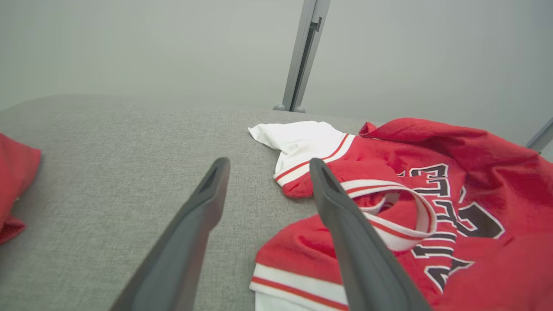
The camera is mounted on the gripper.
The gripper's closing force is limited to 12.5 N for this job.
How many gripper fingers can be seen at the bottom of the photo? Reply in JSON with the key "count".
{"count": 2}
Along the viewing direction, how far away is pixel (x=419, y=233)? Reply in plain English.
Close to 5.8 inches.
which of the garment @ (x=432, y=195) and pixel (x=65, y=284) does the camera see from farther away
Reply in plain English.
The garment @ (x=432, y=195) is the more distant one.
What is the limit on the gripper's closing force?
The closing force is limited to 12.5 N.
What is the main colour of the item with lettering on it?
It is mainly red.
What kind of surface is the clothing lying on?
It is lying on a flat surface that looks covered in grey fabric.
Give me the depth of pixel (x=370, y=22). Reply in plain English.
Its depth is about 22.4 inches.
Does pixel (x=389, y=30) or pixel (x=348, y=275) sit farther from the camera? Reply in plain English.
pixel (x=389, y=30)
